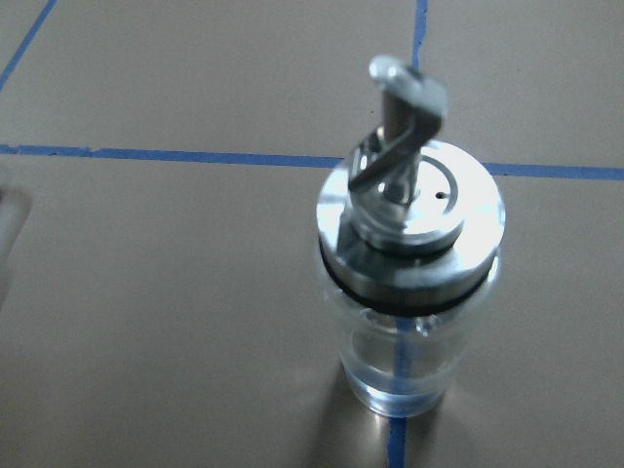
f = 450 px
Operator: How much farther away does the point at [66, 430] sit than the bottle seen at [409, 264] (cm)?
Robot: About 15.2 centimeters.
Operator: Can you estimate how far the point at [402, 135] is from the bottle seen at [409, 264] (cm)?
Robot: It's about 3.5 centimeters.
Operator: How far back from the lens is the point at [444, 336] (cm)?
Robot: Approximately 14.7 centimeters.
